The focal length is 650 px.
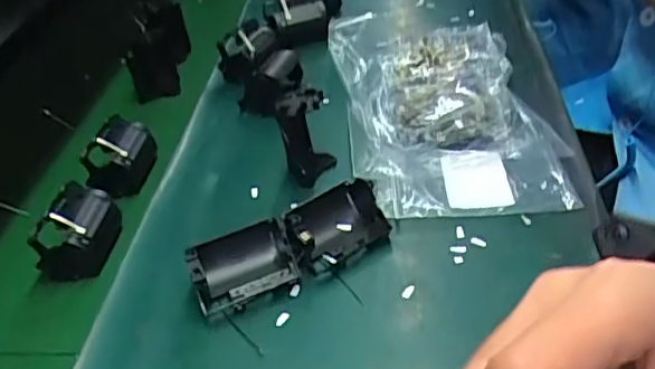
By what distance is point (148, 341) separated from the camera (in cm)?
42.2

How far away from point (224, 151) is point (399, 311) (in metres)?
0.248

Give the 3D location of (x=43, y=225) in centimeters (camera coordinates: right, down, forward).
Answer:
(-21.2, 3.0, 48.3)

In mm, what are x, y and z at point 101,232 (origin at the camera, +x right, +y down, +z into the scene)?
(-174, 37, 501)

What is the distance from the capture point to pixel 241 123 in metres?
0.649

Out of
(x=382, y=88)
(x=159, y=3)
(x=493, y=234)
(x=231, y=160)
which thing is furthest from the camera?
(x=159, y=3)

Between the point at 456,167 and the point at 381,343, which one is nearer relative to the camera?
the point at 381,343

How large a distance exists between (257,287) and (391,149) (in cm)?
17.4

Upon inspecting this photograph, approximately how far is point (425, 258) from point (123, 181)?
26.9 centimetres

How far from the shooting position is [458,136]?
21.98 inches

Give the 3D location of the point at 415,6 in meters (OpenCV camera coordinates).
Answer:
(0.116, -0.235, 0.856)

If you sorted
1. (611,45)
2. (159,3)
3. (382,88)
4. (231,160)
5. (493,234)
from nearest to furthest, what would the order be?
(493,234) < (231,160) < (382,88) < (159,3) < (611,45)

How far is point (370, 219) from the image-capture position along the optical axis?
0.486m

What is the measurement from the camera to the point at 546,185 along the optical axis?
0.515 meters

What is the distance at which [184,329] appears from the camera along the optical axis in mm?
435

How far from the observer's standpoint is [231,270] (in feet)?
1.516

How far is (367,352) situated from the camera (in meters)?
0.415

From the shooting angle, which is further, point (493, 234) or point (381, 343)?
point (493, 234)

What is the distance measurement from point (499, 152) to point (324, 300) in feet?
0.672

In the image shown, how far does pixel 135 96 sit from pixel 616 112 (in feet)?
1.791

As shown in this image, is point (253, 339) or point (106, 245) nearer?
point (253, 339)

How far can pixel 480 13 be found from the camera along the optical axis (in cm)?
78.8

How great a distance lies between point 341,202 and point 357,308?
0.306 feet
